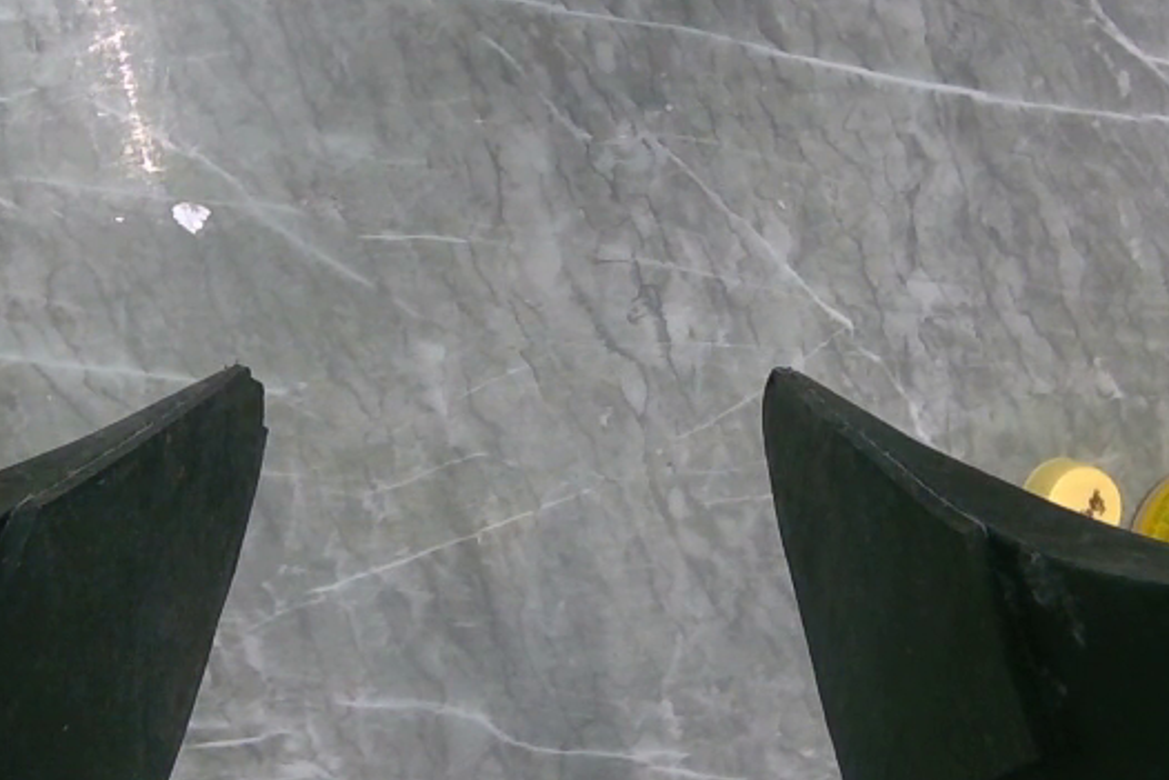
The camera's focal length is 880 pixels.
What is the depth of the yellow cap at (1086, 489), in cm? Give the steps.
Physical span: about 2.8 cm
Edges: (1037, 471), (1120, 502)
Span in the image = sqrt((1120 - 1037)^2 + (502 - 471)^2) = 89 px
Depth = focal length * physical span / span in the image = 880 * 2.8 / 89 = 27.7 cm
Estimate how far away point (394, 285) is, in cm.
26.2
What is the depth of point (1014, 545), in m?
0.076
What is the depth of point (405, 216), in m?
0.263
